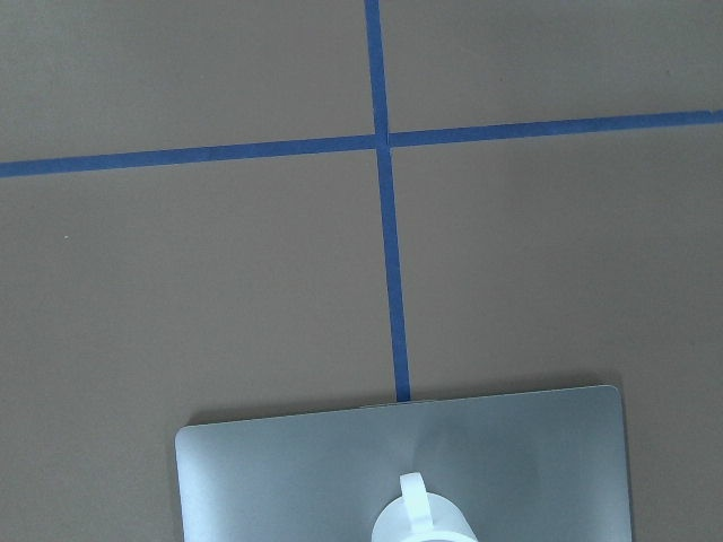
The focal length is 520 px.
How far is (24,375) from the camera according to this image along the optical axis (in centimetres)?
35.9

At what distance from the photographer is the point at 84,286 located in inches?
14.16

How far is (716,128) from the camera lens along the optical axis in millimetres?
371

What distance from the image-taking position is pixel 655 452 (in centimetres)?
37.2

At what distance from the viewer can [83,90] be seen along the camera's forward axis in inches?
14.09

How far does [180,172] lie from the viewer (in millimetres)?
361

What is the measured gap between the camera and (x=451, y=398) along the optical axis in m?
0.367

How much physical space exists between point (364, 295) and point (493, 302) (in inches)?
3.56

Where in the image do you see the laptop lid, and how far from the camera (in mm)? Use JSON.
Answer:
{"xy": [282, 475], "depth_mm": 356}

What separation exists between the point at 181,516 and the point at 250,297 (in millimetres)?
159

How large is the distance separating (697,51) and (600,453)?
291 mm

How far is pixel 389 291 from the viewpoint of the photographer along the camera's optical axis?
36.6 cm

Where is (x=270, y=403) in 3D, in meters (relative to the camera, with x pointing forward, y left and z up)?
(0.364, 0.063, -0.091)

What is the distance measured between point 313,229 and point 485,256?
0.121 metres

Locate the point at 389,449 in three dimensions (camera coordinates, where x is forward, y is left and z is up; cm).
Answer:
(35.8, -1.9, -12.1)
